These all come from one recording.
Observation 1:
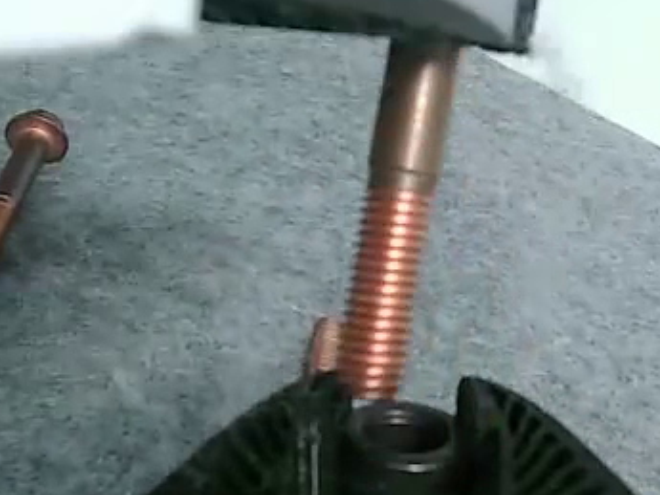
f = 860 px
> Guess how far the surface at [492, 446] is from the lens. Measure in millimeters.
It's about 105 millimetres away.
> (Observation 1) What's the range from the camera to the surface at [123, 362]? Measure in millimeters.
It's about 259 millimetres away.
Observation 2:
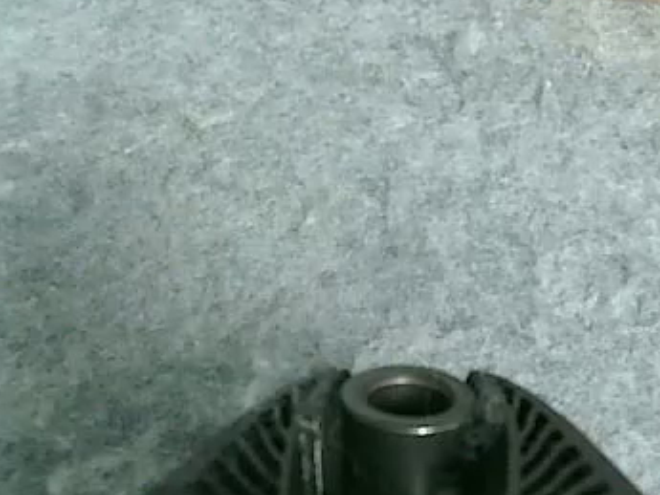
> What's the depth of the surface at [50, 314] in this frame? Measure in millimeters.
Maybe 202 millimetres.
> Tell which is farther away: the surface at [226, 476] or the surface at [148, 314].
The surface at [148, 314] is further away.
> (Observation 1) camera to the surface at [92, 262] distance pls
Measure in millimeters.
Maybe 288 millimetres.
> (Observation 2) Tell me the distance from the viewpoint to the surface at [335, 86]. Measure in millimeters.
That's 227 millimetres.
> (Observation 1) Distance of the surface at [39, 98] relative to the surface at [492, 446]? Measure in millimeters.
Around 295 millimetres, point to point.
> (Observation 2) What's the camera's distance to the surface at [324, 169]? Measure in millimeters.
214 millimetres.
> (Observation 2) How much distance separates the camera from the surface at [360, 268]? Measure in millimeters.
199 millimetres, roughly.
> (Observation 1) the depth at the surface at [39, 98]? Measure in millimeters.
It's 356 millimetres away.
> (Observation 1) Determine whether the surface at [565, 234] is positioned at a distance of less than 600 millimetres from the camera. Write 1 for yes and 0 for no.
1
